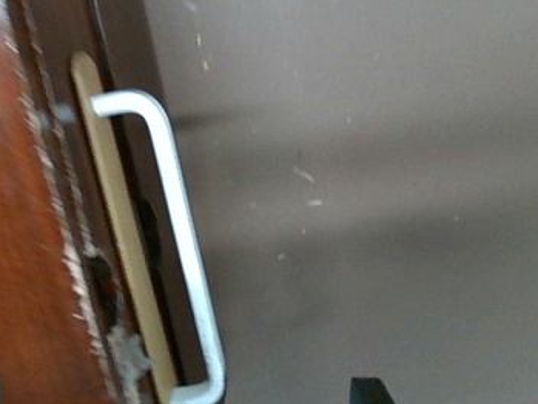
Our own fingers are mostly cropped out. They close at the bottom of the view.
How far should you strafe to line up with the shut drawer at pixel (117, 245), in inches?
1.3 in left.
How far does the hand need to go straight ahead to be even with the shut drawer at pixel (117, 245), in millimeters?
115 mm.
